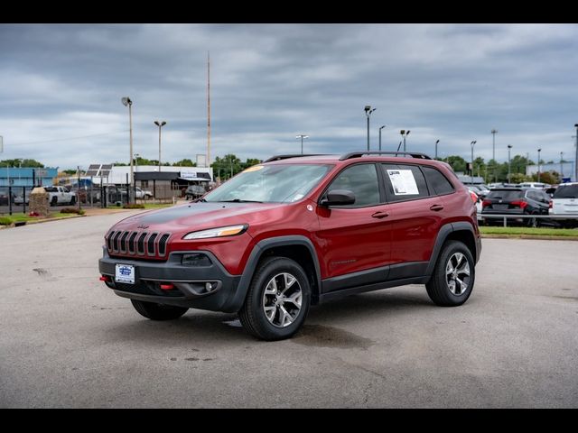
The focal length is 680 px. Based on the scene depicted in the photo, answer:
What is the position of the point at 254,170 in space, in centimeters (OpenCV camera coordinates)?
(-42, -56, 807)

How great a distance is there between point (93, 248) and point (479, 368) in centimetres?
1278

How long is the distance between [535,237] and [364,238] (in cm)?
1337

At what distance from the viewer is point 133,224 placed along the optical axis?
6.68 metres

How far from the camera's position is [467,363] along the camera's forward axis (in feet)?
18.6

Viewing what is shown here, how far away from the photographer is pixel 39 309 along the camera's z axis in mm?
8375

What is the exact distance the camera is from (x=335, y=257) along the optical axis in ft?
22.9

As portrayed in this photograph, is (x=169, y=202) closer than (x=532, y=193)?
No

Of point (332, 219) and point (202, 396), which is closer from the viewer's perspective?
point (202, 396)

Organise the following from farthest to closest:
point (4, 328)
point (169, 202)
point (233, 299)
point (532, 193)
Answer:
1. point (169, 202)
2. point (532, 193)
3. point (4, 328)
4. point (233, 299)

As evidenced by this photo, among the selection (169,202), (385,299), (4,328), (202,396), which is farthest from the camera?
(169,202)

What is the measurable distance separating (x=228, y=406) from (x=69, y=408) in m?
1.06

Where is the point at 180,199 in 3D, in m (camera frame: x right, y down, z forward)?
(-12.47, -1.91, 77.44)

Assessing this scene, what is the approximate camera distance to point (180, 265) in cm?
607

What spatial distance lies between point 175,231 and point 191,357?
45.1 inches

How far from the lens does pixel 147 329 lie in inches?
281

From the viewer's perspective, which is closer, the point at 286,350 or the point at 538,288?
the point at 286,350

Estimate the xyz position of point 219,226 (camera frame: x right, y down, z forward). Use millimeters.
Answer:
(-635, 95, 6211)

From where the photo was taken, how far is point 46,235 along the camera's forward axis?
20.9 metres

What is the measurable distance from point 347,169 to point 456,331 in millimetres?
2103

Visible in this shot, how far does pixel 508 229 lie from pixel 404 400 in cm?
1722

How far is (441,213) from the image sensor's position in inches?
329

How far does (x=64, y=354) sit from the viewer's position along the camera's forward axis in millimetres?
6098
